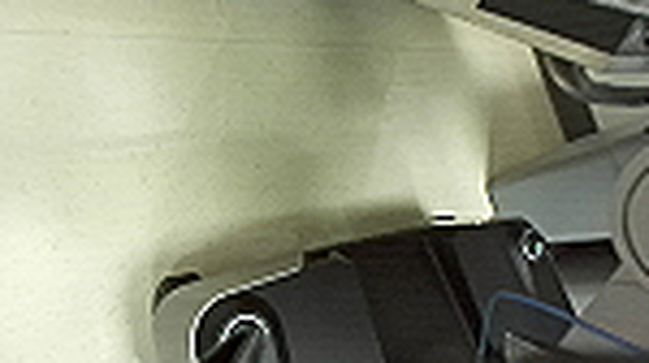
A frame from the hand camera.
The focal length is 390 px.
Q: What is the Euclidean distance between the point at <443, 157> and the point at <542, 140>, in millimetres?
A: 510 millimetres
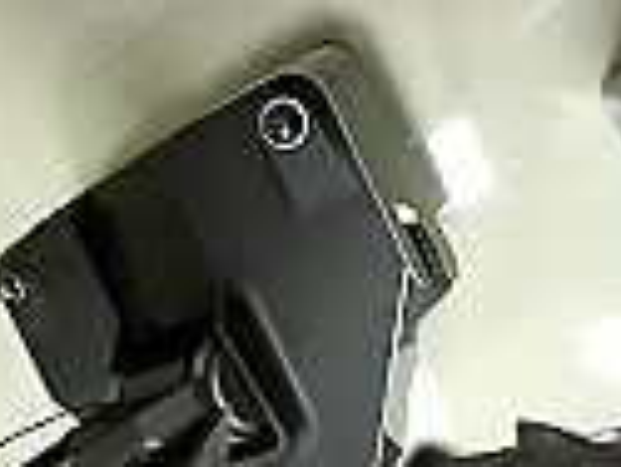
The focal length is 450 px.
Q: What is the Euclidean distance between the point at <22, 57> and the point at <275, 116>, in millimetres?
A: 725 millimetres
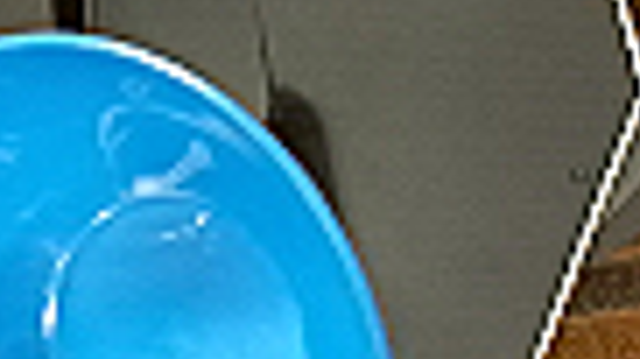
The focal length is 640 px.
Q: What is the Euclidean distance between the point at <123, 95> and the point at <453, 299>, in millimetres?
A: 290 millimetres
